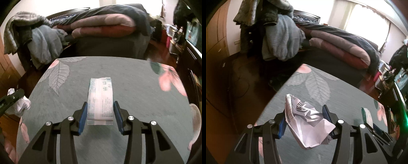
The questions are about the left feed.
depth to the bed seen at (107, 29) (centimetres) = 40.1
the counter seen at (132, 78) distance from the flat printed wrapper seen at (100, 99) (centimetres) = 13.2
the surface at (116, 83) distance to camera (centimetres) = 20.2
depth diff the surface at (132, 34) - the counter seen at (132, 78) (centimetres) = 18.2
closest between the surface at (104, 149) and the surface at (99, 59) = surface at (104, 149)
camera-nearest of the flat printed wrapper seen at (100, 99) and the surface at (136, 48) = flat printed wrapper seen at (100, 99)
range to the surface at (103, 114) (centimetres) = 10.7
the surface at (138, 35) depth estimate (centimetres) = 39.2
